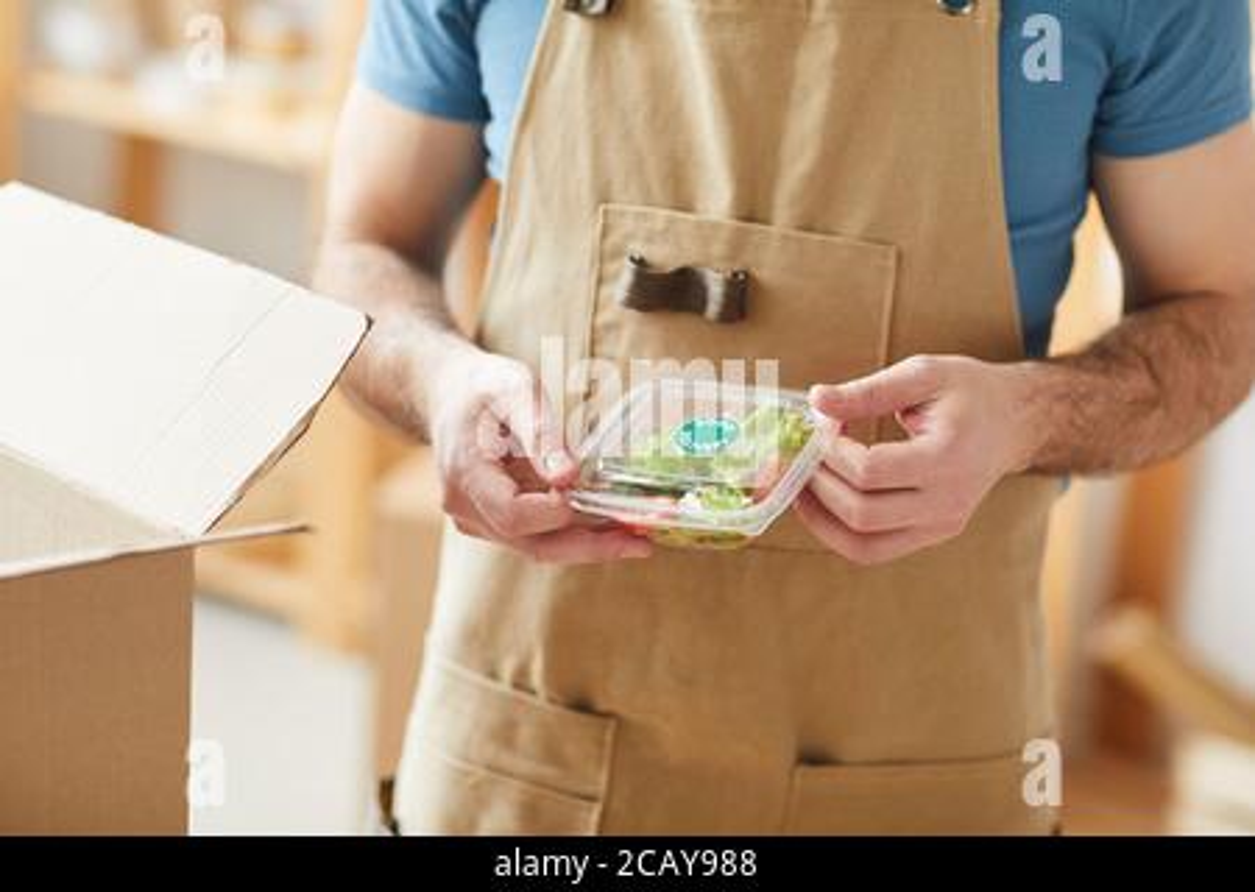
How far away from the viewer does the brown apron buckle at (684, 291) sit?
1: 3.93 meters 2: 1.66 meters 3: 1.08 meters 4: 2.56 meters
2
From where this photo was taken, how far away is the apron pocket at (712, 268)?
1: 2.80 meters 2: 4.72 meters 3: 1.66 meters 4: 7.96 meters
3
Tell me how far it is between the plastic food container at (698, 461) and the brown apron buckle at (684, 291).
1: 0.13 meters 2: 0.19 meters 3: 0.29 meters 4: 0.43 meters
1
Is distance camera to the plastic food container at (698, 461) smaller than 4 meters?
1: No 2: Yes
2
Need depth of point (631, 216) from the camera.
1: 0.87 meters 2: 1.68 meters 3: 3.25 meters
2
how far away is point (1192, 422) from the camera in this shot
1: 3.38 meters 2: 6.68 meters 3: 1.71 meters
3
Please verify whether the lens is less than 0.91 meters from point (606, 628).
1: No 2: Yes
1
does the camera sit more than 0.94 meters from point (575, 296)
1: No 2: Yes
2
